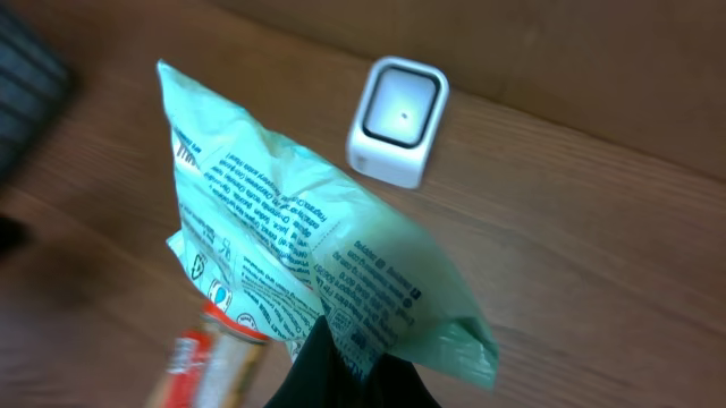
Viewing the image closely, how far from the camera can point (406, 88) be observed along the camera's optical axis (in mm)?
396

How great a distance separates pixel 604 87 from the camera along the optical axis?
0.371 m

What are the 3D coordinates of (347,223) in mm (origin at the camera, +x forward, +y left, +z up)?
(86, 3, -5)

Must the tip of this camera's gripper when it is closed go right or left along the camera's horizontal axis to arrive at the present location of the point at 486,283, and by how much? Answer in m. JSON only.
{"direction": "right", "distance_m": 0.139}

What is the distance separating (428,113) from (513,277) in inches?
7.90

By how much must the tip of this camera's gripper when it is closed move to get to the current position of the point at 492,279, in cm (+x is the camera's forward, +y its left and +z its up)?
(30.8, -14.7, -5.0)

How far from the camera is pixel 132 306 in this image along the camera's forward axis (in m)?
0.433

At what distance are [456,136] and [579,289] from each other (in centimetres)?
22.1

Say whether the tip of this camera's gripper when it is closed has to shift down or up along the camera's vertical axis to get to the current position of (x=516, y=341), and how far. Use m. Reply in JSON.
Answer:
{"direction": "down", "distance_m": 0.110}

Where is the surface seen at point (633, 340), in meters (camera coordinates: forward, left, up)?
(0.371, -0.279, -0.141)

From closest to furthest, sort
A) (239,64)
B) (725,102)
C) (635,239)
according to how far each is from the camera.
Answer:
1. (725,102)
2. (635,239)
3. (239,64)

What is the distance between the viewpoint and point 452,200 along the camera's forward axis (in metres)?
0.435

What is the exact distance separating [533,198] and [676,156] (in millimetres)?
156

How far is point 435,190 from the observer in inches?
17.35

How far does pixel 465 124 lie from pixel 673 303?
0.293 m

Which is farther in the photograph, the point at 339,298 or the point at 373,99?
the point at 373,99

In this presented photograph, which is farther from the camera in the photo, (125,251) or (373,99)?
(125,251)

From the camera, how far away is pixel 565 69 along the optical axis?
37.6 centimetres

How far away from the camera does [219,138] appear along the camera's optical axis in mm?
101

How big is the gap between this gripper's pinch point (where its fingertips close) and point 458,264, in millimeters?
337

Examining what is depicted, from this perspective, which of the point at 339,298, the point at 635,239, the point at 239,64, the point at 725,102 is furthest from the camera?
the point at 239,64

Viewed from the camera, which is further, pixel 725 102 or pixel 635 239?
pixel 635 239

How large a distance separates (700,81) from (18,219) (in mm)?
779

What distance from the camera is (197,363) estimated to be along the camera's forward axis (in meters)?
0.366

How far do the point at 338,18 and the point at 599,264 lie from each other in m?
0.430

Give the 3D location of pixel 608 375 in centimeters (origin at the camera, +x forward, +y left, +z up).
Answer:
(36.3, -24.9, -17.3)

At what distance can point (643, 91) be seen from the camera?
35.2 centimetres
